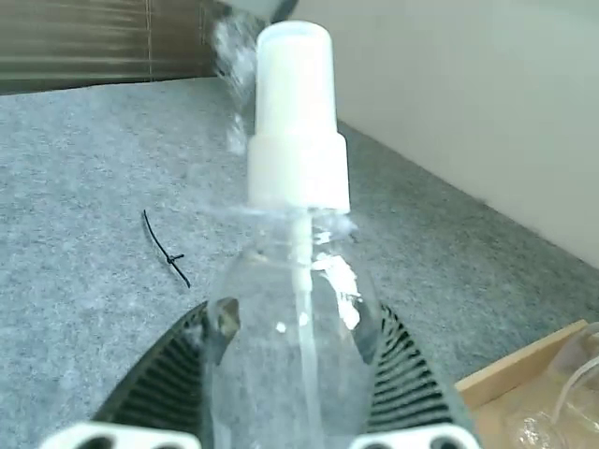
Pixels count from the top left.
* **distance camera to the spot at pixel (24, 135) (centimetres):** 45.3
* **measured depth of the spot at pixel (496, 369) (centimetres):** 24.3
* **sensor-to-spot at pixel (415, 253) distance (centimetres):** 39.3
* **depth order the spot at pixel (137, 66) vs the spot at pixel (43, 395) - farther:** spot at pixel (137, 66)
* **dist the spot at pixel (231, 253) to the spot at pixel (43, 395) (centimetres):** 16.1
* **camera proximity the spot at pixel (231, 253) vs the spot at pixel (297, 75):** spot at pixel (297, 75)
